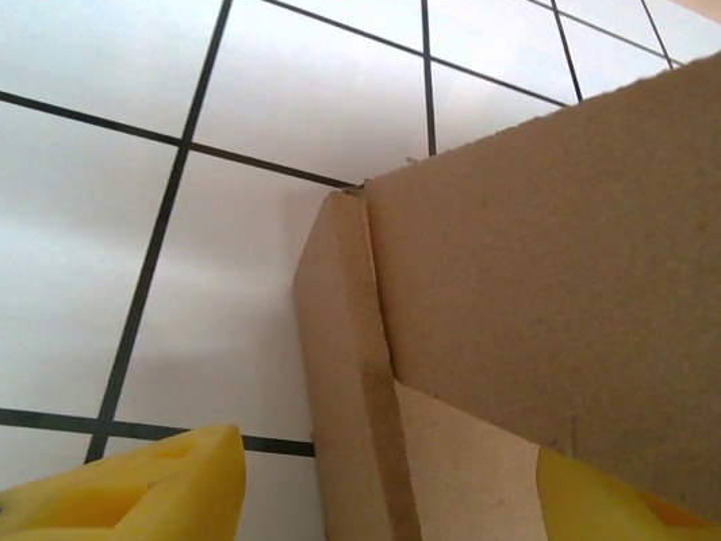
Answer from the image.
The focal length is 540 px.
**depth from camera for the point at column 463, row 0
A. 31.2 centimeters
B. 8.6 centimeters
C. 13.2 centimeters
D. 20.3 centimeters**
A

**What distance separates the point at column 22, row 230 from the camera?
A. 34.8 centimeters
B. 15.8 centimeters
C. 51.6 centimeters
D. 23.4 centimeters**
B

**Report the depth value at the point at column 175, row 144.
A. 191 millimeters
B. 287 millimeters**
A

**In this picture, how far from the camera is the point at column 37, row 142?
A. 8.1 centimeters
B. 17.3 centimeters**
B

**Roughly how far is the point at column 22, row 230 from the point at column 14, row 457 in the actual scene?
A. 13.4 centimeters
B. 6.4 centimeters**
B

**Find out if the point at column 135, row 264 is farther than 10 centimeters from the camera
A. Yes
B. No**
A

